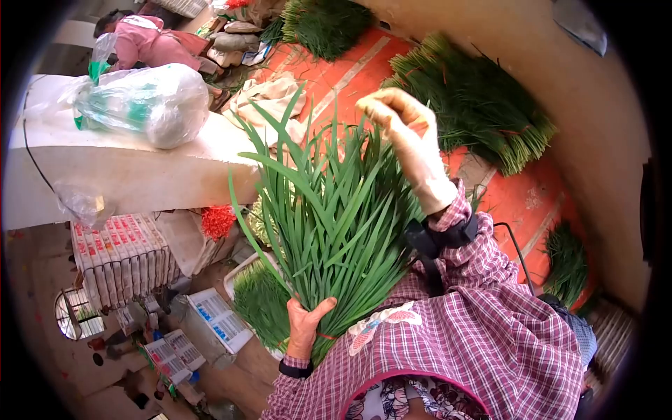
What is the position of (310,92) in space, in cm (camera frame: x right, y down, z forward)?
(-13.6, -84.2, 133.3)

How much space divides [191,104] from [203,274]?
178.1cm

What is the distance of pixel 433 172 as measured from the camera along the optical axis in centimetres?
20.7

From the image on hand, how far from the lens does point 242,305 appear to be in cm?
113.2

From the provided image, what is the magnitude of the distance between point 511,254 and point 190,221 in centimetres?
248.6

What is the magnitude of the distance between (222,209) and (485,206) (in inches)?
56.67

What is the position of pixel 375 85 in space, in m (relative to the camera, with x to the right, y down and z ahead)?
(0.308, -0.868, 1.259)

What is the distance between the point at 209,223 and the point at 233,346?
116.5 centimetres

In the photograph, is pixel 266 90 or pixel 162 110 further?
pixel 266 90

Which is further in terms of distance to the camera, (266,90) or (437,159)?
(266,90)

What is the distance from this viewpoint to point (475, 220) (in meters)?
0.234

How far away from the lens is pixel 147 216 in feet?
4.884

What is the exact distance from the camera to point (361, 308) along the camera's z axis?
0.358 meters

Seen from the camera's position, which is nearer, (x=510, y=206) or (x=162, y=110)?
(x=162, y=110)

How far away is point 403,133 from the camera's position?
0.195 meters

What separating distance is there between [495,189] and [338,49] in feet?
4.476

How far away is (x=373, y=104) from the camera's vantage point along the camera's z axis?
200 mm

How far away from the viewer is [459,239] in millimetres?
236

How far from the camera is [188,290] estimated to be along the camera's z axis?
6.649 ft

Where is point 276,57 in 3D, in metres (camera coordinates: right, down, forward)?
(-0.435, -1.255, 1.371)

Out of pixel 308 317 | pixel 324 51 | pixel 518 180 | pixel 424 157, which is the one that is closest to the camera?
pixel 424 157

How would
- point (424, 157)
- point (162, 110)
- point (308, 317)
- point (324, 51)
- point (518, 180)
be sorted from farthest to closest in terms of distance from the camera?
point (324, 51) > point (518, 180) > point (162, 110) > point (308, 317) > point (424, 157)

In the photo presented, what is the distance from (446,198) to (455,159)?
107.9 centimetres
